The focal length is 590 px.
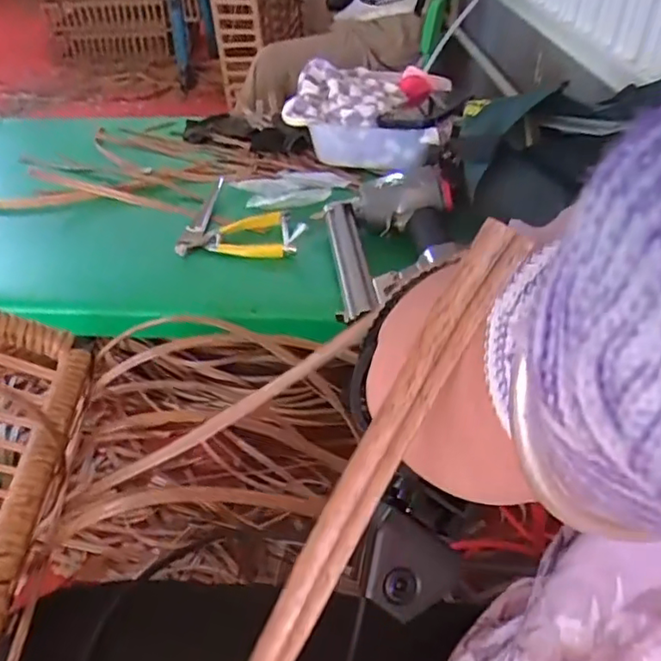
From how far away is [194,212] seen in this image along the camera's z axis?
0.743 m

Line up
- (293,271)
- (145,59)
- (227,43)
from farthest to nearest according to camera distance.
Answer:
(145,59) > (227,43) > (293,271)

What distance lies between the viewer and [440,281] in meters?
0.215

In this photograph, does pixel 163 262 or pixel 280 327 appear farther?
pixel 163 262

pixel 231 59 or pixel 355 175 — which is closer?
pixel 355 175

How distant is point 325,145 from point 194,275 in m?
0.263

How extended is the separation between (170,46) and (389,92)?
1.675 meters

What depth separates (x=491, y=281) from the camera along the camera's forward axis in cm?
12.8

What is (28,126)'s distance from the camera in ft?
3.333

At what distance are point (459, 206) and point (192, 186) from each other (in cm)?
36.2

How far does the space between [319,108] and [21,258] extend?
411 millimetres

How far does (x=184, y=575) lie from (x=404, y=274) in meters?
0.580

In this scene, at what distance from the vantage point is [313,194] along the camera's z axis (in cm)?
74.0

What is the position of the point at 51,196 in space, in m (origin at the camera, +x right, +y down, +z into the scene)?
(-0.367, -0.176, 0.780)

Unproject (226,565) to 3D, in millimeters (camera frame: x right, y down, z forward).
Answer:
(-154, 349, 880)

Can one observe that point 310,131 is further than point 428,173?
Yes

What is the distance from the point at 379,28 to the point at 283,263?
2.611 feet

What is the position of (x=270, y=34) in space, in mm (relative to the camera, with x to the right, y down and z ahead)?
(-159, -786, 1579)

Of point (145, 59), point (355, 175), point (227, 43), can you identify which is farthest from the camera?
point (145, 59)

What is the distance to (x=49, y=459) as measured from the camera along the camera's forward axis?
0.373m

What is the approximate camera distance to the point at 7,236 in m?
0.727

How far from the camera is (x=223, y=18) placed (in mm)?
1291

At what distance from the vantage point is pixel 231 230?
0.690 metres
